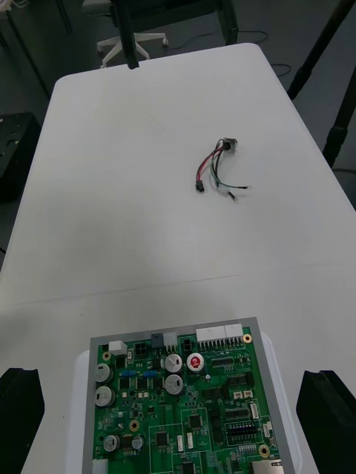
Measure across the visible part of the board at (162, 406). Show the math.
Physical span ≈ 17.4 cm
Opposite edges: (95, 412), (266, 398)
Span in pixels = √((266 − 95)² + (412 − 398)²) = 172 px
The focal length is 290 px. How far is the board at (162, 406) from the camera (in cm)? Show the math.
Depth = focal length × physical span / span in pixels = 290 × 17.4 / 172 = 29.3 cm
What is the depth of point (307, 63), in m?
1.120
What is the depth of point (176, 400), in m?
0.296
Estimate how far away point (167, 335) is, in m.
0.323
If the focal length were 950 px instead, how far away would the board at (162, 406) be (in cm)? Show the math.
Depth = focal length × physical span / span in pixels = 950 × 17.4 / 172 = 96.1 cm
